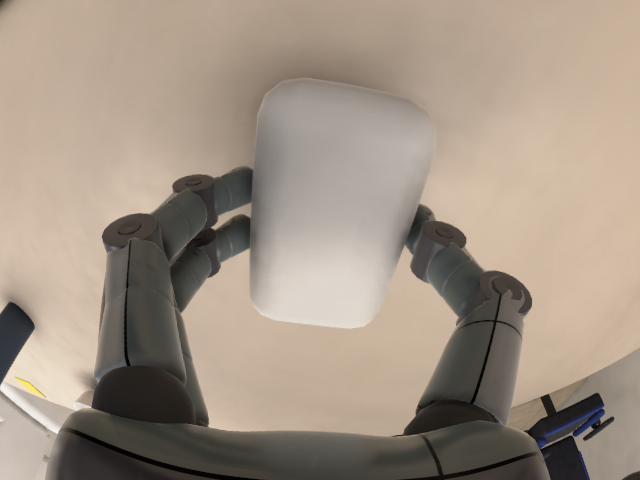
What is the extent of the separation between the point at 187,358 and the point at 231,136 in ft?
0.390

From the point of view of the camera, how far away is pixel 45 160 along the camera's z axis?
147mm

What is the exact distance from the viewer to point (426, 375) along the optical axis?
0.939 feet

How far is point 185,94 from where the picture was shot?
135mm

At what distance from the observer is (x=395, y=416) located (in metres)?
0.350

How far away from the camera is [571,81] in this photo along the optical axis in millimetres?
120

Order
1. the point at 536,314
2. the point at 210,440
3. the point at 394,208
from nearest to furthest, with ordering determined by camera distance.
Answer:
the point at 210,440, the point at 394,208, the point at 536,314

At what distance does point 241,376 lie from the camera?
0.931 ft

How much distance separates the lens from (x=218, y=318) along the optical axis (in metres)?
0.231

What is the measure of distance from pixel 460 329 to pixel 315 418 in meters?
0.351

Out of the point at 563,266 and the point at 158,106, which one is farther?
the point at 563,266

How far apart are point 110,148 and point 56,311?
0.798 ft

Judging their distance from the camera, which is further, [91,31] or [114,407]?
[91,31]

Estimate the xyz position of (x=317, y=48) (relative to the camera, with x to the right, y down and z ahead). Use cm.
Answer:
(-0.1, -9.3, 12.4)

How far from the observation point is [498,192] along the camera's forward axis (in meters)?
0.167

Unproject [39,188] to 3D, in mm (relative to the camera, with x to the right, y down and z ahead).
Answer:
(-223, -41, 159)

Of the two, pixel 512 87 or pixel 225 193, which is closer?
pixel 225 193

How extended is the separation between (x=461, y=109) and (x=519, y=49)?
0.179 feet

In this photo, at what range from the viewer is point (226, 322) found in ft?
0.765

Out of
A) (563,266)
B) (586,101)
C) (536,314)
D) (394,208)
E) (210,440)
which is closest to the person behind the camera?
(210,440)

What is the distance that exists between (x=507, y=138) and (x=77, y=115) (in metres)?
0.268

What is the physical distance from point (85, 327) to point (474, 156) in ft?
1.309

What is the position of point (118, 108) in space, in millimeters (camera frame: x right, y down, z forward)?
(-119, -77, 135)
